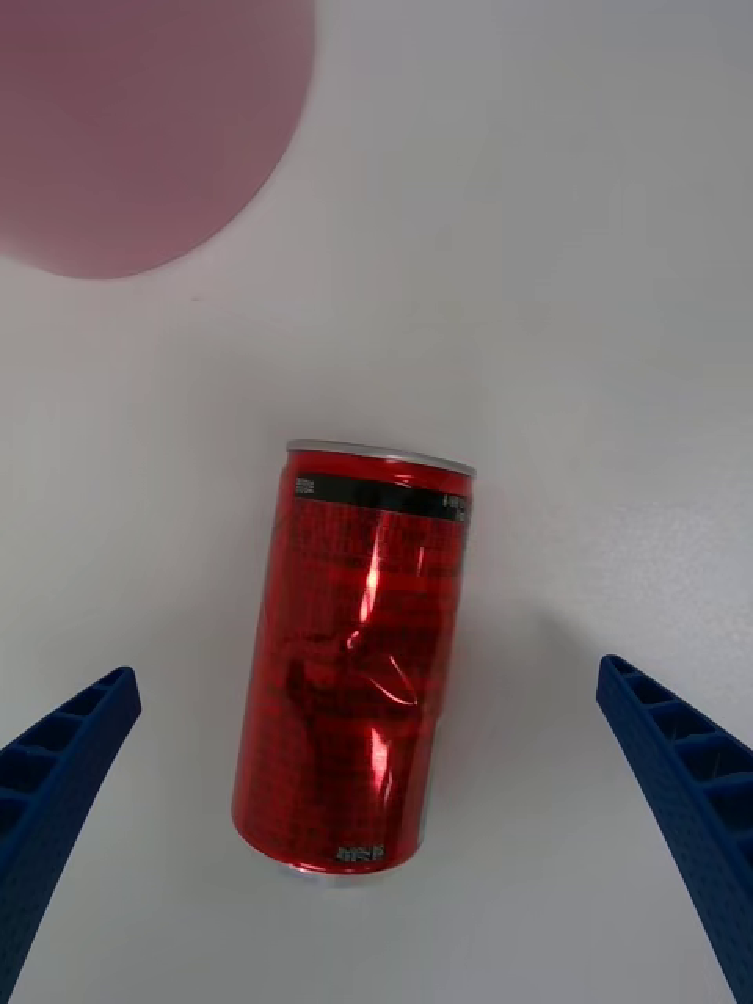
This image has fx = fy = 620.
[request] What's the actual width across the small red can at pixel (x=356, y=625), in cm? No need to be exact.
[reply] Somewhere near 5cm.
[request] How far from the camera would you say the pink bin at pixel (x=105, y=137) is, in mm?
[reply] The camera is 156mm from the pink bin at pixel (x=105, y=137).
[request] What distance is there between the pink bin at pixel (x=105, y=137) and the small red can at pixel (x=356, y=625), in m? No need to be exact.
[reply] Somewhere around 0.14m.
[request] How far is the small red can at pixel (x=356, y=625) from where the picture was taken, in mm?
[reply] Depth: 146mm.
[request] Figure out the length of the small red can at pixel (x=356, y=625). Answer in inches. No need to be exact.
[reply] 4in or so.
